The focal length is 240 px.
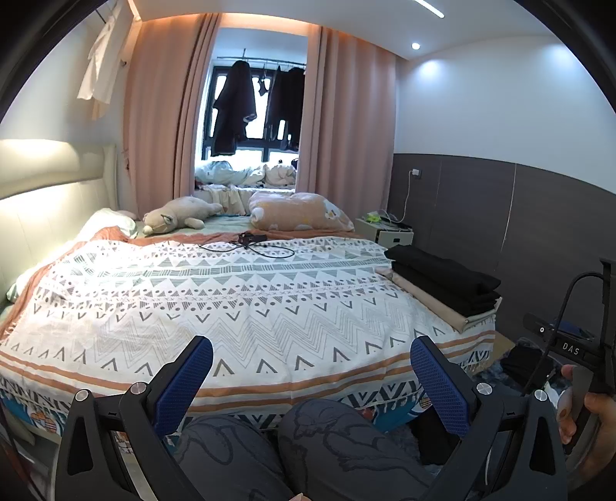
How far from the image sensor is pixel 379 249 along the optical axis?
1188 millimetres

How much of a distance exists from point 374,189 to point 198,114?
5.581 ft

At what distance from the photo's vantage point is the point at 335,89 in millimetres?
1596

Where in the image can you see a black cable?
(275, 253)

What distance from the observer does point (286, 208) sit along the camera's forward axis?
4.577 feet

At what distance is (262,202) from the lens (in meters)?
1.399

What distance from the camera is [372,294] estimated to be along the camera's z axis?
0.687 meters

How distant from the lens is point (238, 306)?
1.843ft

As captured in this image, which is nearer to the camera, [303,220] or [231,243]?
[231,243]

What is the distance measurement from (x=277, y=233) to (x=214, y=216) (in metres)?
0.685

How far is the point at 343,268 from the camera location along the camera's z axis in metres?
0.908

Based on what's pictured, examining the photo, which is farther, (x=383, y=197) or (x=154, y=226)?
(x=383, y=197)

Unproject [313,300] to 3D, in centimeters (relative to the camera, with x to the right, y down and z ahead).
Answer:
(1.3, 8.6, 61.2)

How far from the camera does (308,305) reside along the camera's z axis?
23.17 inches

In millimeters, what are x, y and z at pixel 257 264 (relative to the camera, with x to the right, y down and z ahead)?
(-187, -11, 851)

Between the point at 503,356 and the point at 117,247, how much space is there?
6.970 ft

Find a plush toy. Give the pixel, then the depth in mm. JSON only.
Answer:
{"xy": [177, 215], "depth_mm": 1290}

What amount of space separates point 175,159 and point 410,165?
6.632 feet

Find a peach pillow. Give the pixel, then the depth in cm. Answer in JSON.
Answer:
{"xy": [300, 212], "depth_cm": 141.1}

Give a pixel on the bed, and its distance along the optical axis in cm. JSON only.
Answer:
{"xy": [269, 308], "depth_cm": 55.9}

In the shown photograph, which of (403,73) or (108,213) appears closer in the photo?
(108,213)
